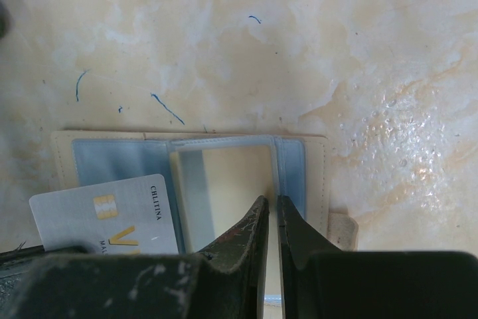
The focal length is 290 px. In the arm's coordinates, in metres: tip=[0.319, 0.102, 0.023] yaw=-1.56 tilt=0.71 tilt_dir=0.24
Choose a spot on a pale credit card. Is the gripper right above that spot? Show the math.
Pale credit card: pixel (108, 217)
Going straight down, the gripper lands at: (275, 198)
Gap right in the image ≈ -0.075 m
Gap up in the image ≈ -0.005 m
Image right, in the arm's axes = (cos(yaw), sin(yaw)) = (cos(-1.56), sin(-1.56)) = (0.011, -1.000)
Image up, in the arm's axes = (-sin(yaw), cos(yaw)) = (1.000, 0.011)
Move = gap right × image right + gap up × image up = -0.075 × (0.011, -1.000) + (-0.005) × (1.000, 0.011) = (-0.006, 0.075) m
Goal = tip + move = (0.319, 0.102) + (-0.006, 0.075) = (0.313, 0.177) m
Length of the move = √((-0.006)² + 0.075²) = 0.075 m
Lined up (within 0.02 m)? 0.075 ≥ 0.02, so no
